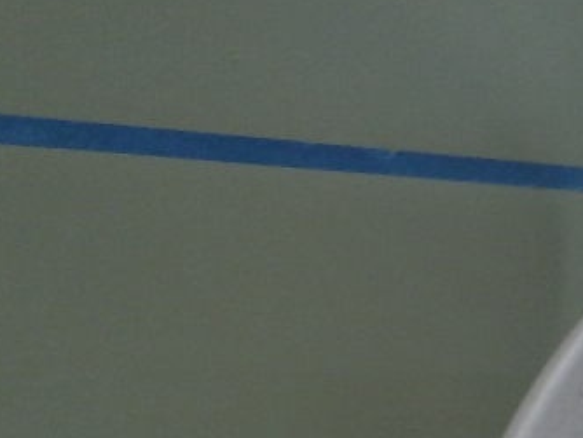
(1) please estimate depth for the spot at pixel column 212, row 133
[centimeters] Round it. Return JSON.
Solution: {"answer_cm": 30}
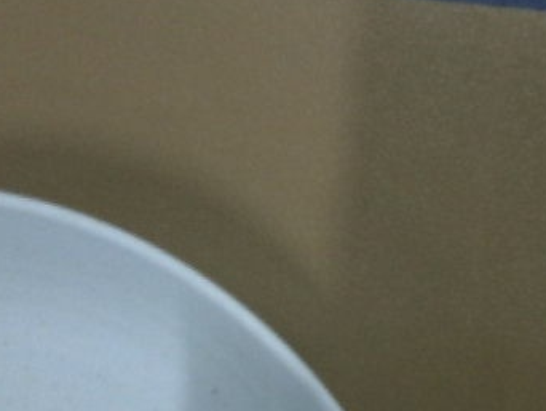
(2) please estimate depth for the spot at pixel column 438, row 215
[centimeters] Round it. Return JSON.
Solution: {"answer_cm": 17}
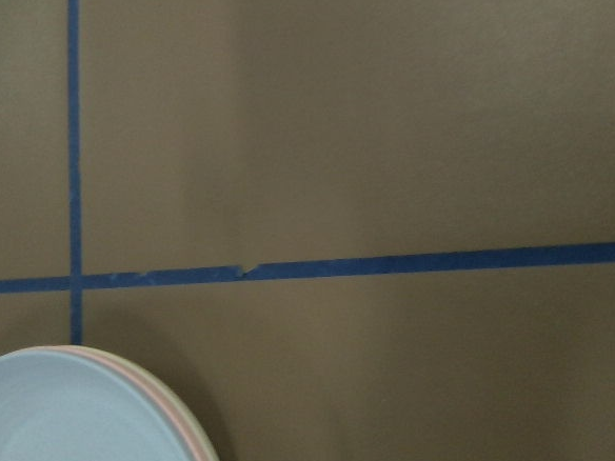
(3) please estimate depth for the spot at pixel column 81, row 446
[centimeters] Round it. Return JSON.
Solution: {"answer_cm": 31}
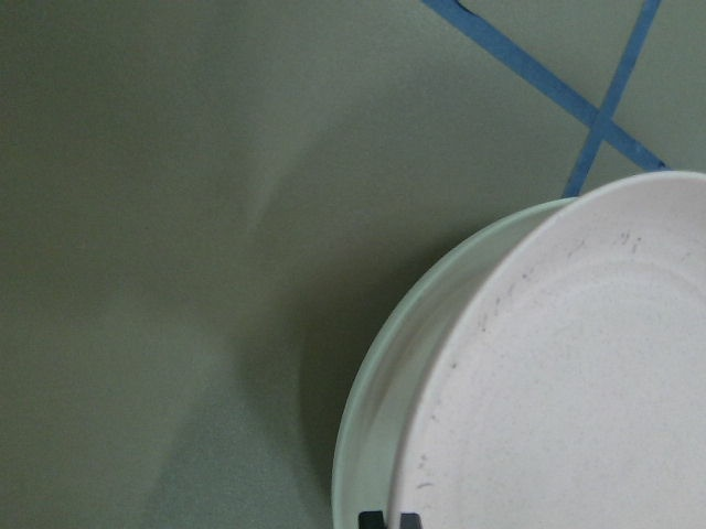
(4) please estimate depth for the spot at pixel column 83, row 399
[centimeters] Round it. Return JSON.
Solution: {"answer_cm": 17}
